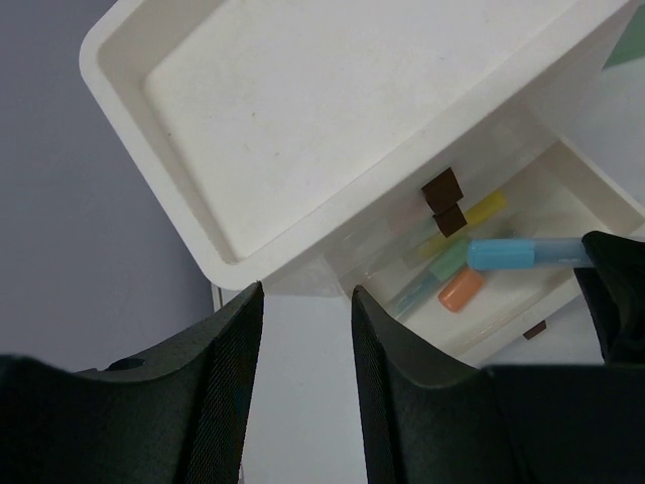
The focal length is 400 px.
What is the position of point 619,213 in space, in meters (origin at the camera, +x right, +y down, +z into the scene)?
(0.254, -0.027, 0.332)

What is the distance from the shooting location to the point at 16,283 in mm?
322

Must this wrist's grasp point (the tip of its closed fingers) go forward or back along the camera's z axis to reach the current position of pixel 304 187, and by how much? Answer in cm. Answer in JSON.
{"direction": "forward", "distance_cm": 7.5}

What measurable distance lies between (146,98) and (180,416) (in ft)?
0.880

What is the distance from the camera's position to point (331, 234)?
0.208m

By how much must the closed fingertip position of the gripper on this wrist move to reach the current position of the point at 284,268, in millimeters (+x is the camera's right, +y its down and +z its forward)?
(-14, -4, 68)

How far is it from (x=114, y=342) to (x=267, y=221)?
26.7 cm

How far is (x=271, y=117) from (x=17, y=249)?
25.7cm

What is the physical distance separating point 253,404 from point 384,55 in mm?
414

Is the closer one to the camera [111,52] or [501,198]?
[111,52]

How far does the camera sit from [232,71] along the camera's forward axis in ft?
0.833

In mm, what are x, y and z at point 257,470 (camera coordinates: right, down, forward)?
(-76, 269, 466)

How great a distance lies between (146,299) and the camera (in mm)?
449

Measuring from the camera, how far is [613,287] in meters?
0.225

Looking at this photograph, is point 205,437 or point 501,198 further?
point 501,198

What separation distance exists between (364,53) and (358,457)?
1.301 feet

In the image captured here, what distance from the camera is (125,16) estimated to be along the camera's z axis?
0.798 ft

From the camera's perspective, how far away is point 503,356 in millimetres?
390

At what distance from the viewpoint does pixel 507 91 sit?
185 millimetres

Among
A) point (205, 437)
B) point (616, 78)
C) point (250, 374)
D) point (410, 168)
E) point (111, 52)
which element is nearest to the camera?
point (205, 437)

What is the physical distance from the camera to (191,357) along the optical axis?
0.260 ft

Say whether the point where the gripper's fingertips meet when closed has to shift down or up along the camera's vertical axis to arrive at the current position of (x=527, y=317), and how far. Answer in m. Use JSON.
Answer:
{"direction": "down", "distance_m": 0.042}

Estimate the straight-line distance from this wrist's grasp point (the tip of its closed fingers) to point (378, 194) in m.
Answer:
0.075

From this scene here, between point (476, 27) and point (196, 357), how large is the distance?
210 mm

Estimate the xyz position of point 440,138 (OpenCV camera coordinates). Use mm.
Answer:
(59, -52, 193)

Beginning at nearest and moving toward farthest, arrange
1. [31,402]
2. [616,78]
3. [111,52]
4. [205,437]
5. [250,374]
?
[31,402], [205,437], [250,374], [111,52], [616,78]
